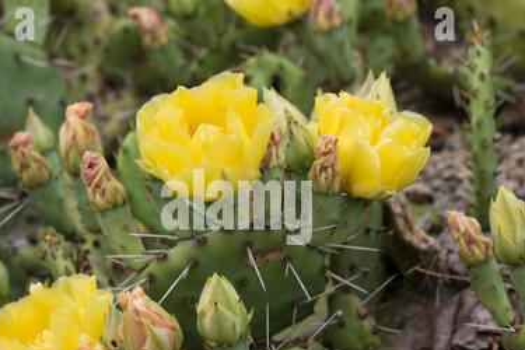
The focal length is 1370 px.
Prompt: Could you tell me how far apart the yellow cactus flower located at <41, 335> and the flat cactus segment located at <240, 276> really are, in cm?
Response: 9.5 centimetres

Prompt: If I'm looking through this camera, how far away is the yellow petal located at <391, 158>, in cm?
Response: 59.5 centimetres

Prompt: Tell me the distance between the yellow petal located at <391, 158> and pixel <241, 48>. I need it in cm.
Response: 24.4 centimetres

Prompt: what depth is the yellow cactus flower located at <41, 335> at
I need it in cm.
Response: 59.3 centimetres

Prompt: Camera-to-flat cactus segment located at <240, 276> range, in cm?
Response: 62.7 centimetres

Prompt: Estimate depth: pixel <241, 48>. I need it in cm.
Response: 81.8 centimetres

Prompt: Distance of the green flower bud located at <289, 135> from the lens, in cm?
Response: 61.5 centimetres

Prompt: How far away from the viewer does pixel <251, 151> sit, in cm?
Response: 58.6 centimetres

